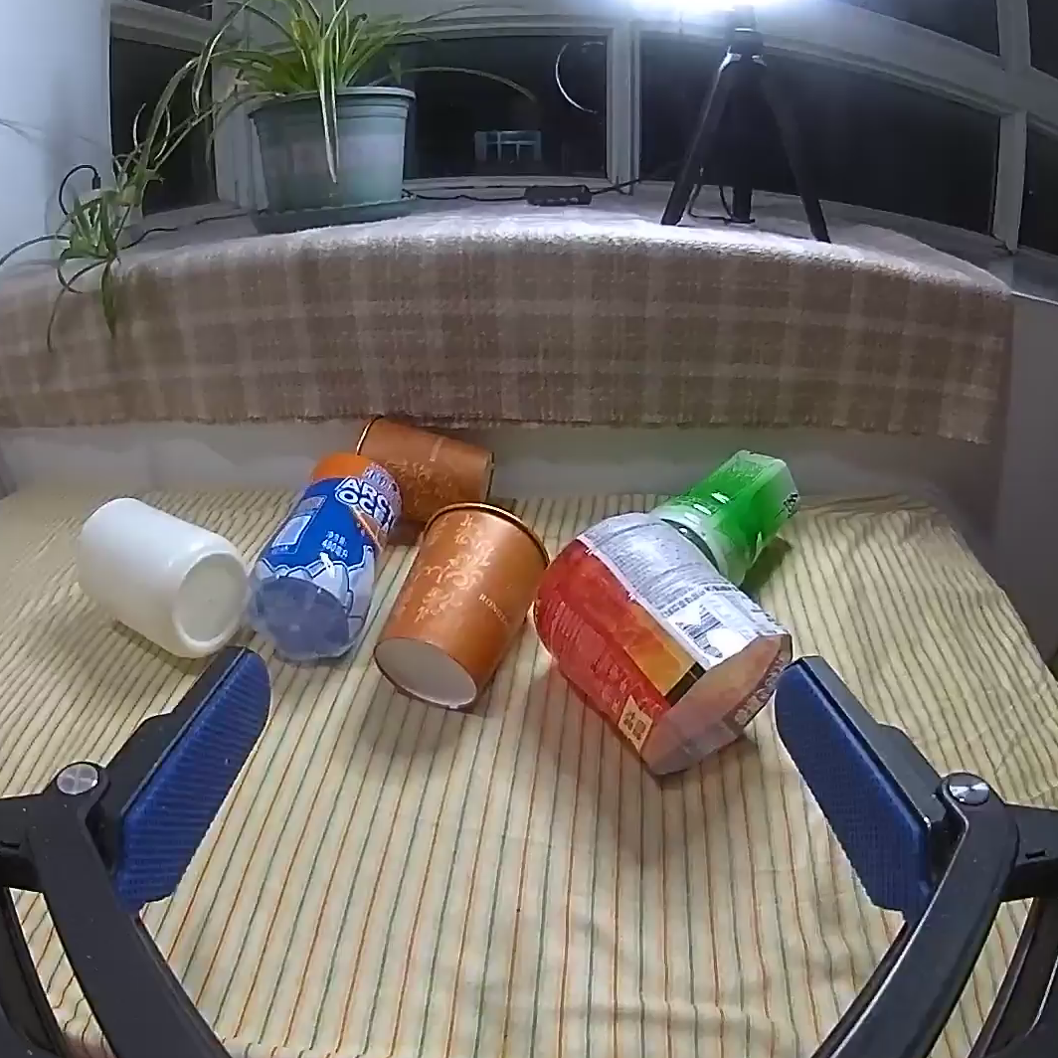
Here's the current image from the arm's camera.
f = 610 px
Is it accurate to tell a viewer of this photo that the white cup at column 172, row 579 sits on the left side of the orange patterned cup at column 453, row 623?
yes
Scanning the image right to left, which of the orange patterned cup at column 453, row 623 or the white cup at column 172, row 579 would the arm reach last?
the white cup
